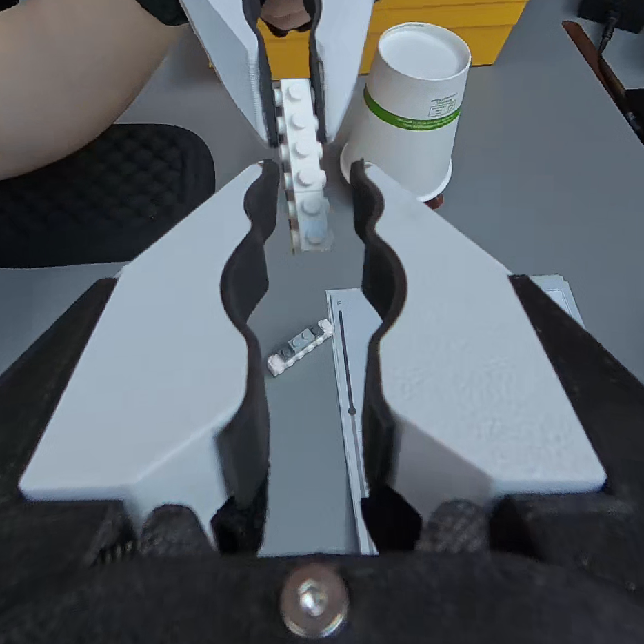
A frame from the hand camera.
Checking: how far is point 406,467 from my camera right now? A rough figure will do. Answer: About 3 inches.
Tell me how far into the scene point 354,634 sits, measured from the camera. A rough figure will do. Answer: About 2 inches.
Range to point 358,36? A rough figure will do. Answer: About 6 inches.
